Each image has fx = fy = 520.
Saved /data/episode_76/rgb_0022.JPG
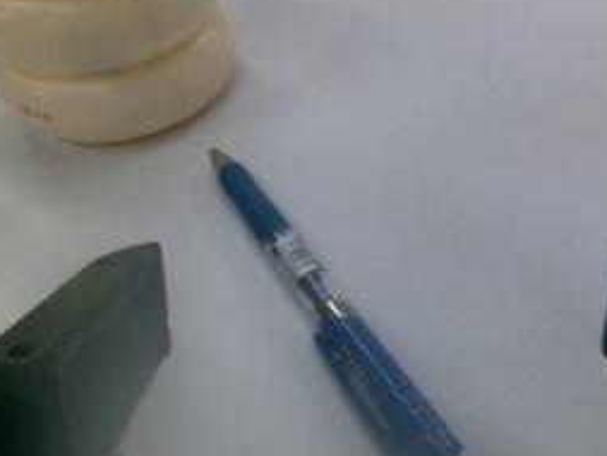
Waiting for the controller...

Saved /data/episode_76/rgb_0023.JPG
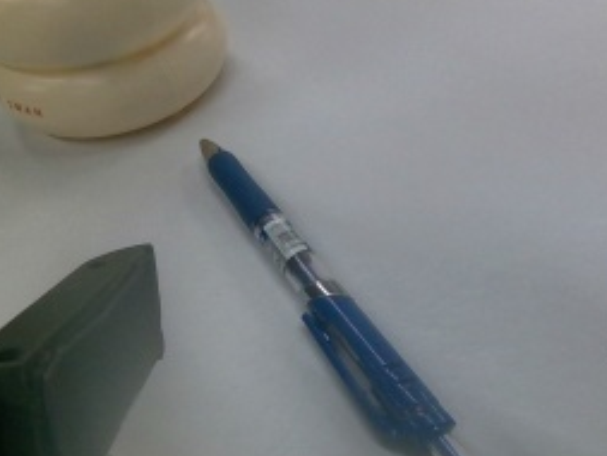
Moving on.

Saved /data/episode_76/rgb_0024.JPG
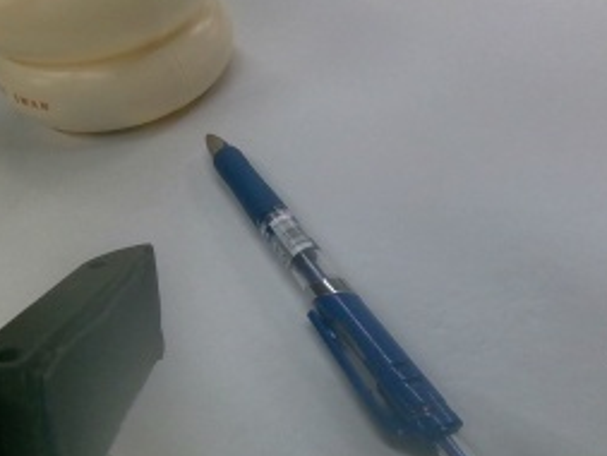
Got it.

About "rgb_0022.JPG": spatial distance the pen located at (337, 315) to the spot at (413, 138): 94 millimetres.
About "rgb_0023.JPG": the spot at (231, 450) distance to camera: 129 millimetres.
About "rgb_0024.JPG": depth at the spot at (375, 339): 131 millimetres.
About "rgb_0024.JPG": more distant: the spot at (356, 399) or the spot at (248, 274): The spot at (248, 274).
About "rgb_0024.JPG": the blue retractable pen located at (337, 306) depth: 140 millimetres.
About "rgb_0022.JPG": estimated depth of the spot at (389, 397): 130 millimetres.
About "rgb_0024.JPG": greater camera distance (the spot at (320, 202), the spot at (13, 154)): The spot at (13, 154).
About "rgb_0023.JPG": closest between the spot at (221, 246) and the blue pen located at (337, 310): The blue pen located at (337, 310).
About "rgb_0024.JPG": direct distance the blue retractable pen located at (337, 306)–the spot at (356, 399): 24 millimetres.
